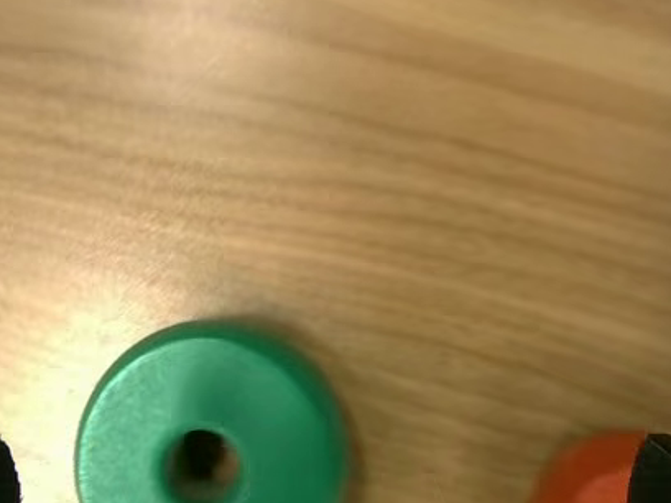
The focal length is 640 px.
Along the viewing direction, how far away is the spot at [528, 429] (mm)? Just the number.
144
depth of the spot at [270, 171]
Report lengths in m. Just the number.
0.151
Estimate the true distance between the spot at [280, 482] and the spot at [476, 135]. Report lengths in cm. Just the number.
8.7
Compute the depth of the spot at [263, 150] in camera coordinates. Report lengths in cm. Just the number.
15.2
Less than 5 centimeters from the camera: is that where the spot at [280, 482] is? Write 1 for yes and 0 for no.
0
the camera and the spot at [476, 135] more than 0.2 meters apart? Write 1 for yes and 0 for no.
0
